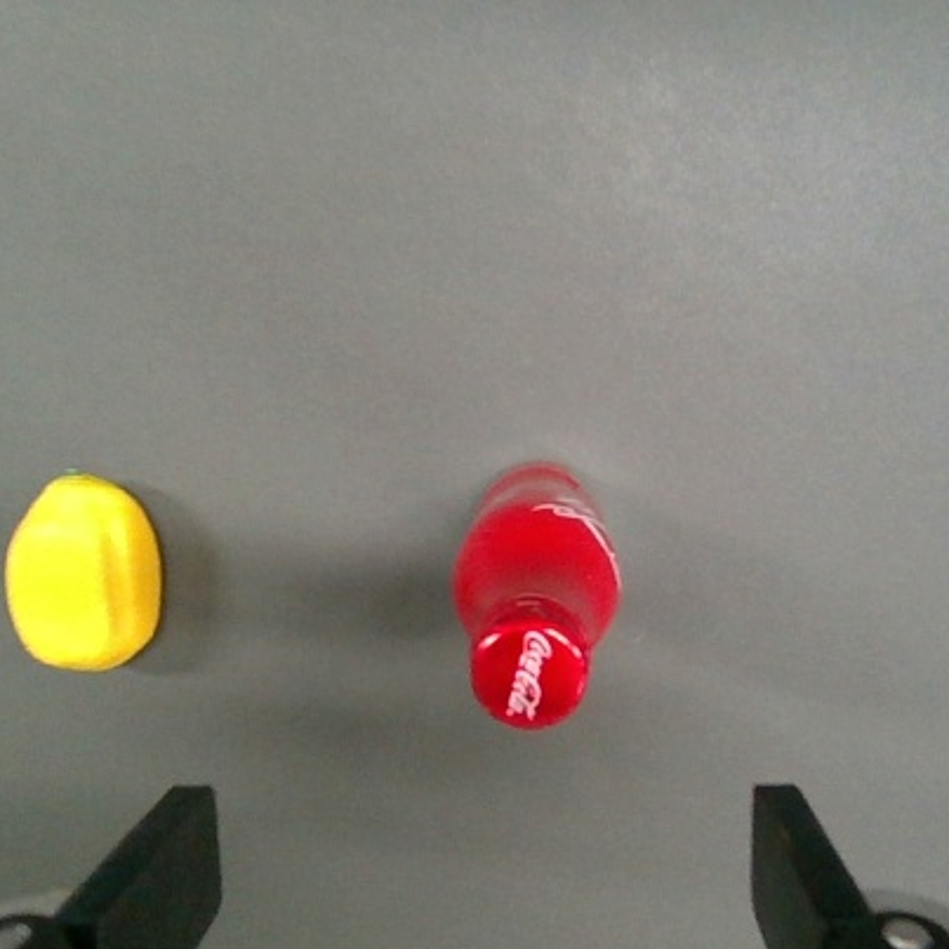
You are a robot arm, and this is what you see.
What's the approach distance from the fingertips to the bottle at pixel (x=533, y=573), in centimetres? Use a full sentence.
Along the tool axis, the bottle at pixel (x=533, y=573) sits beyond the tool tip by 8.0 cm.
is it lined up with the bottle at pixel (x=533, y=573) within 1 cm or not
No.
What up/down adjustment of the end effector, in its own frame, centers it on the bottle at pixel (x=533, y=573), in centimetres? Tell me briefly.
It's 2.2 cm up.
